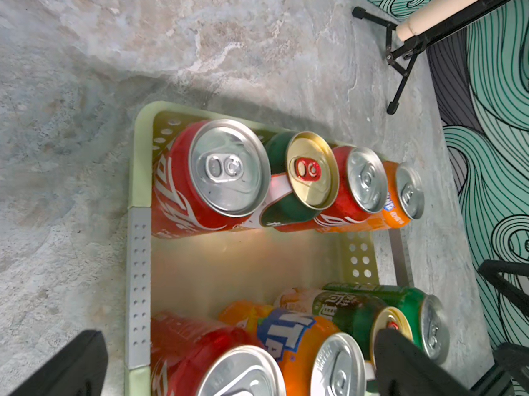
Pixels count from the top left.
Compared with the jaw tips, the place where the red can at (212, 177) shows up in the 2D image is higher.
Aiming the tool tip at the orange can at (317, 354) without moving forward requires 4.6 centimetres to the right and 7.0 centimetres down.
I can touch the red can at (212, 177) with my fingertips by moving 1.5 centimetres to the left, 2.3 centimetres up and 7.5 centimetres forward.
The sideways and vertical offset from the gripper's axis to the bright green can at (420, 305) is 15.8 centimetres to the right and 11.0 centimetres down.
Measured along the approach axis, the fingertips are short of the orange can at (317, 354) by 4.3 centimetres.
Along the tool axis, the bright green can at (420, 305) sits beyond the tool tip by 11.1 centimetres.
